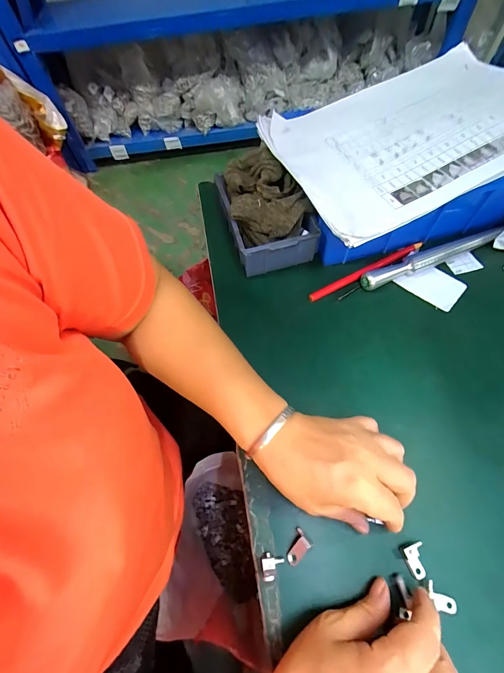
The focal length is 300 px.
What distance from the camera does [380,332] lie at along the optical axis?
346mm

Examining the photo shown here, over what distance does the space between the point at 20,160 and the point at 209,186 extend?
0.377 meters

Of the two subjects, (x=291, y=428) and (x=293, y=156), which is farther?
(x=293, y=156)

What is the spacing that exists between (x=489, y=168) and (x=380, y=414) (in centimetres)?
26.4

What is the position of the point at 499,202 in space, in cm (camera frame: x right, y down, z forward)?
(29.5, -15.9, 36.0)

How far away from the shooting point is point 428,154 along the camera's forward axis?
12.70 inches

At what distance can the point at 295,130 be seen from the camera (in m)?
0.381

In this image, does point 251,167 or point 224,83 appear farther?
point 224,83

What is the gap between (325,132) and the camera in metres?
0.370

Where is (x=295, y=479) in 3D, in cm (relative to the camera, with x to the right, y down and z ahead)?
(3.2, 10.5, 22.2)

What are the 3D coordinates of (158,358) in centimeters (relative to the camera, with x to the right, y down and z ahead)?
(-7.7, 1.8, 25.0)

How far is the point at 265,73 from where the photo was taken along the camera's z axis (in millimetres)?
1707

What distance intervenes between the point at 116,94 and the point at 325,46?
4.768ft

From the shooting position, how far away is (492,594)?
0.767ft

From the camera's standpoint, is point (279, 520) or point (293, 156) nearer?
point (279, 520)

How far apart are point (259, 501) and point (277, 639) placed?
0.091 m

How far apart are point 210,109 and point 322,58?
691 millimetres

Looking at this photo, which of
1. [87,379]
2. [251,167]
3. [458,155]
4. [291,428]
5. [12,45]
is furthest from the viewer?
[12,45]

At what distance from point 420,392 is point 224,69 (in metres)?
2.452

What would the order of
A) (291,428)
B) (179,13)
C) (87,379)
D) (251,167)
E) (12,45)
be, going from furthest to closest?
1. (179,13)
2. (12,45)
3. (251,167)
4. (291,428)
5. (87,379)

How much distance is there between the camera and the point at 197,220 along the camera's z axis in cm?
171.2

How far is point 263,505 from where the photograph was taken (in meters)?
0.268

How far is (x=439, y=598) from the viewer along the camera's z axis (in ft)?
0.763
